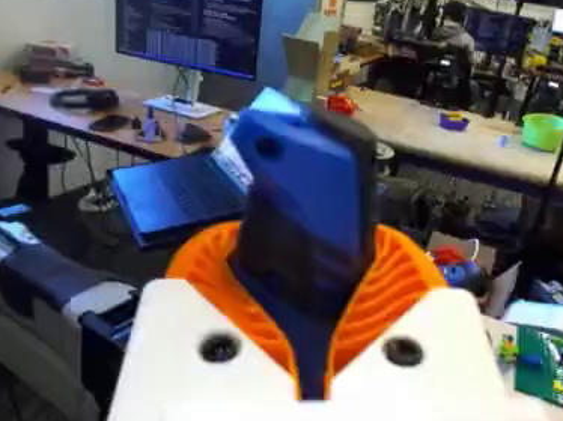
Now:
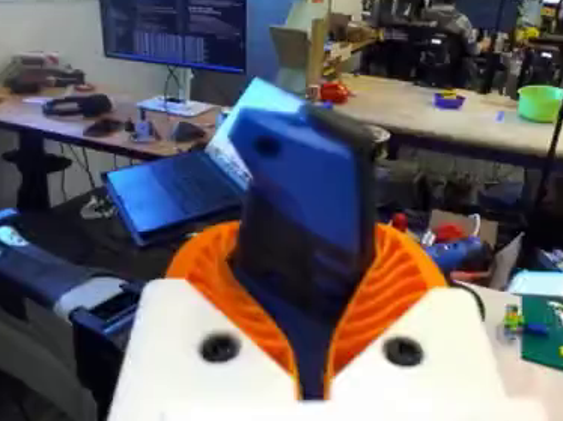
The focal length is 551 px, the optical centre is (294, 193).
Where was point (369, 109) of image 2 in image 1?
[374, 124]
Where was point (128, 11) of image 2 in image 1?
[143, 9]
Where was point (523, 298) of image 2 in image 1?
[518, 328]
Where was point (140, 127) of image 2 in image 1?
[147, 125]
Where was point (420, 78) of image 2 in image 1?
[426, 98]
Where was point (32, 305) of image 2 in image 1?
[41, 305]
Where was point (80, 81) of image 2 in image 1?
[89, 75]
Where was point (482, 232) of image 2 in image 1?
[480, 257]
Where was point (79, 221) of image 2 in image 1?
[75, 213]
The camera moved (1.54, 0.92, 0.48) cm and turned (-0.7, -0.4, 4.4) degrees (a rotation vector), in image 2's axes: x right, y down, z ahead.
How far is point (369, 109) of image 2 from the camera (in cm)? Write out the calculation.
Same point in image 1: (374, 124)
Lens distortion: small
Corrected for the turn = (374, 124) rotated by (0.7, 0.4, -4.4) degrees = (372, 111)
Disparity in x = 372 − 369 = 3 px, too small to triangulate
Estimated depth ≈ 224.1 cm
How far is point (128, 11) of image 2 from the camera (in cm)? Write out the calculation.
Same point in image 1: (143, 9)
Lens distortion: small
Corrected for the turn = (143, 9) rotated by (0.7, 0.4, -4.4) degrees = (133, 14)
Disparity in x = 133 − 128 = 5 px, too small to triangulate
Estimated depth ≈ 191.6 cm
